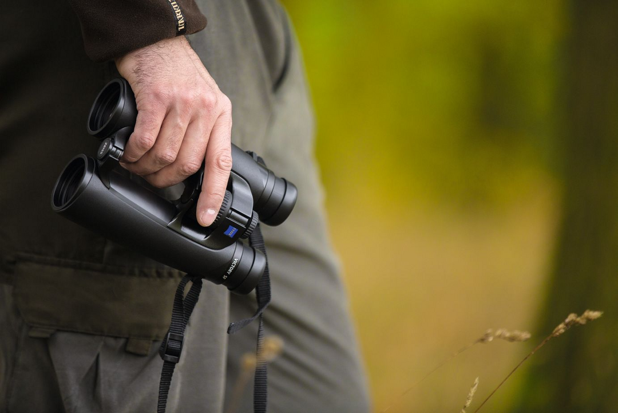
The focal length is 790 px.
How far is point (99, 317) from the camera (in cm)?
60.1
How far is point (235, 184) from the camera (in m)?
0.568
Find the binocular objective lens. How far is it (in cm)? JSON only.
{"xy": [68, 182], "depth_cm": 54.5}
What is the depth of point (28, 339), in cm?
59.6
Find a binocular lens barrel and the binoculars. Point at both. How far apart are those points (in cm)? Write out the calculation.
Binocular lens barrel: pixel (147, 227), depth ~ 55.1 cm
Binoculars: pixel (168, 217), depth ~ 55.8 cm
Gap in the image plane ~ 1.5 cm
Depth gap = 55.8 - 55.1 = 0.7 cm
Straight-line distance = sqrt(gap in the image plane**2 + depth gap**2) = sqrt(1.5**2 + 0.7**2) = 1.7 cm
